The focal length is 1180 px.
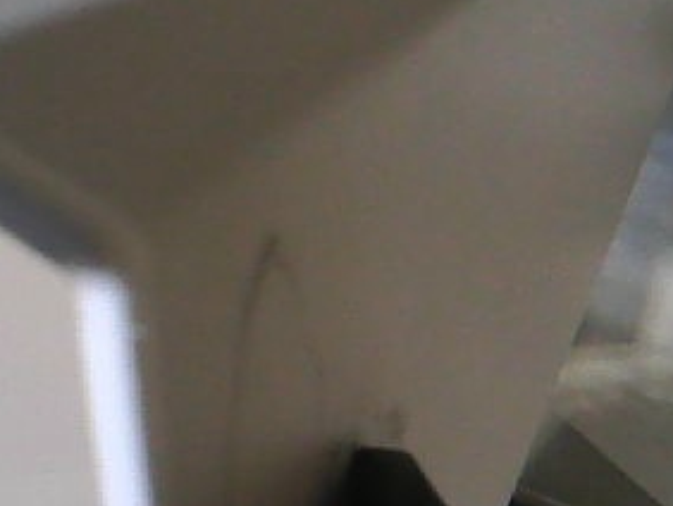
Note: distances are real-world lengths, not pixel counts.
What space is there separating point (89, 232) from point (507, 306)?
11.9 cm

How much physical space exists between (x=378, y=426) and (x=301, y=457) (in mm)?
28

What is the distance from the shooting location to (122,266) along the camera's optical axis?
66 mm

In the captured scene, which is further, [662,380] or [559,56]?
[662,380]

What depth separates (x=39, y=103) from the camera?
0.254 ft

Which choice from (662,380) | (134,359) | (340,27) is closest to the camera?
(134,359)

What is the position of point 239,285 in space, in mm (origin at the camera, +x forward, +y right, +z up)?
(83, -7, -2)

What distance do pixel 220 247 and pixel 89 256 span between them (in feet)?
0.047

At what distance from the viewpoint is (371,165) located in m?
0.105

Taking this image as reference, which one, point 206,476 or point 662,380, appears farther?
point 662,380

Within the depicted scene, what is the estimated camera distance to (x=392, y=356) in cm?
12.9

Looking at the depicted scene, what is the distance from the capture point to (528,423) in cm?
21.7

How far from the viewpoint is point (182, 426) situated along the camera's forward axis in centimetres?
7.8

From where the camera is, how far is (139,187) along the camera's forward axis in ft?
0.237

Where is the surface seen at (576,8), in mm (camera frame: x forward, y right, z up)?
(179, 36, 37)

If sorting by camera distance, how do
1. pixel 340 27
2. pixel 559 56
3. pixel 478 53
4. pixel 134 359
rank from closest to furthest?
pixel 134 359 < pixel 340 27 < pixel 478 53 < pixel 559 56

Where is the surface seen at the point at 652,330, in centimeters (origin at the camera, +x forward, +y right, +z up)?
(70.7, 18.5, -4.5)

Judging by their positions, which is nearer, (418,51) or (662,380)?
(418,51)

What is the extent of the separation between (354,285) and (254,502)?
25 mm

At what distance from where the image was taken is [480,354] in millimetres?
170

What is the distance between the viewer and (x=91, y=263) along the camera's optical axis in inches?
2.58
